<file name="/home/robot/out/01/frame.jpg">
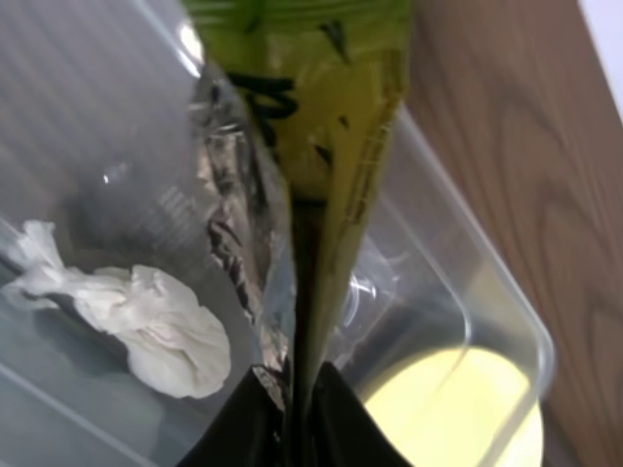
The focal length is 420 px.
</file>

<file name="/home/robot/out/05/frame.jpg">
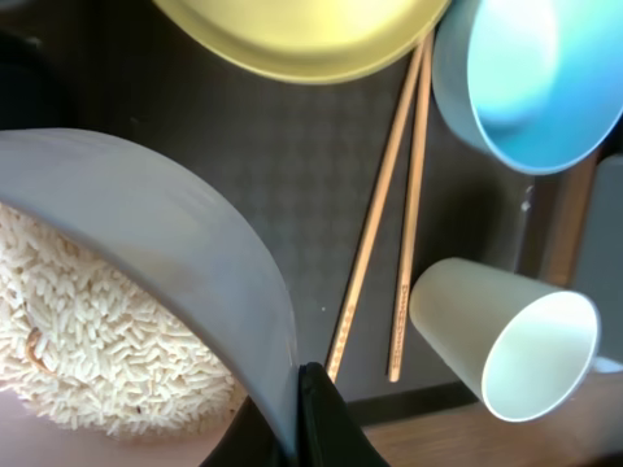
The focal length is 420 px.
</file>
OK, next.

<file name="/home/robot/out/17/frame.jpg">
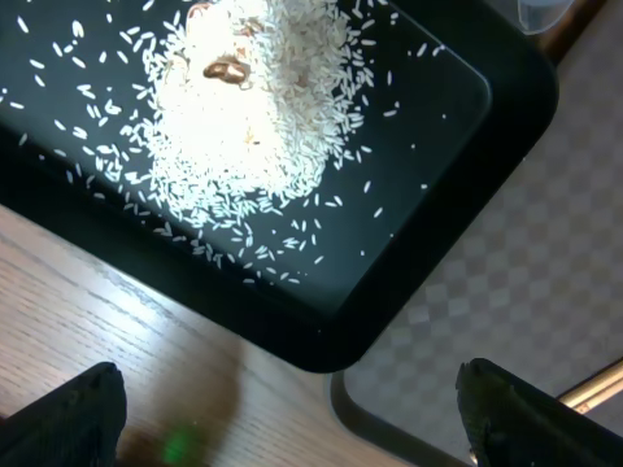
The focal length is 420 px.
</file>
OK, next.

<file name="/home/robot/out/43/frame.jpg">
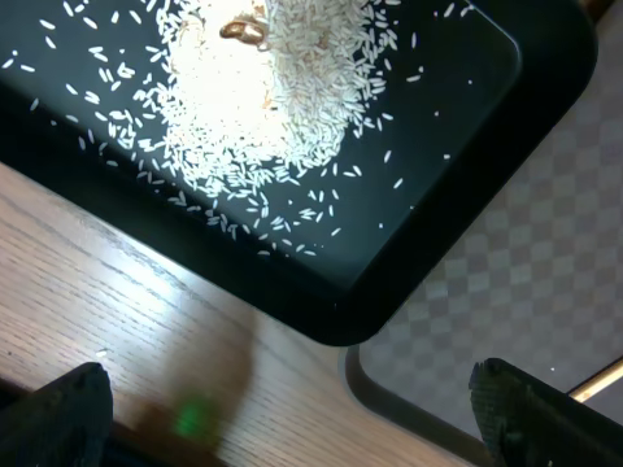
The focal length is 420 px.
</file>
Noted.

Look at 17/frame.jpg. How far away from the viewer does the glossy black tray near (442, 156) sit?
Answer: roughly 23.2 cm
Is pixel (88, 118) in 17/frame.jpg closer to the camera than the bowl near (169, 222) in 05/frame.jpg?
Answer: no
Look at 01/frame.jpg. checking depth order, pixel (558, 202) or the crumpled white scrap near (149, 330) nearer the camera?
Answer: the crumpled white scrap near (149, 330)
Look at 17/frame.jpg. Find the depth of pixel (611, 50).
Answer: roughly 22.3 cm
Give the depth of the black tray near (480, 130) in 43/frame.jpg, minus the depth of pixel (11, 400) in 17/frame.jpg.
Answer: -3.7 cm
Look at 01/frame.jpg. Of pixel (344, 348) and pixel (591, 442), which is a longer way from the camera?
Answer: pixel (591, 442)
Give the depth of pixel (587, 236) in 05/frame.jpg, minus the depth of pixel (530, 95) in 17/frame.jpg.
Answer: 13.1 cm
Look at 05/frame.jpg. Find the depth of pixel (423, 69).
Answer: roughly 24.6 cm
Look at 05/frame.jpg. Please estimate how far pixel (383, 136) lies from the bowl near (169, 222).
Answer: roughly 19.3 cm
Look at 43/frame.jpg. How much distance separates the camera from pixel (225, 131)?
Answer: roughly 21.4 cm
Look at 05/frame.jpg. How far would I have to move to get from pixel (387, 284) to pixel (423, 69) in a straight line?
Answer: roughly 13.4 cm
